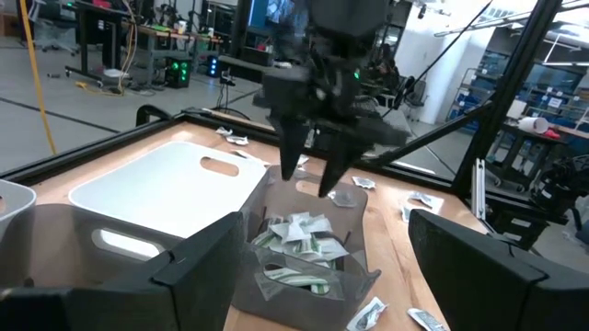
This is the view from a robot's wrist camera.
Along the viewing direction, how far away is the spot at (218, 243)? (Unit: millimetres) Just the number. 81
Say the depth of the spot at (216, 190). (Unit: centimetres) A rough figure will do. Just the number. 34
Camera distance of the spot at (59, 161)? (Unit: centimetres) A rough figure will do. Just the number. 42
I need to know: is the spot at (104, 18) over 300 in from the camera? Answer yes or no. No.
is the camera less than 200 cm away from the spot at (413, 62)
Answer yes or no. No.
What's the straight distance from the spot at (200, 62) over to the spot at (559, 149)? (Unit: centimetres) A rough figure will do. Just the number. 475
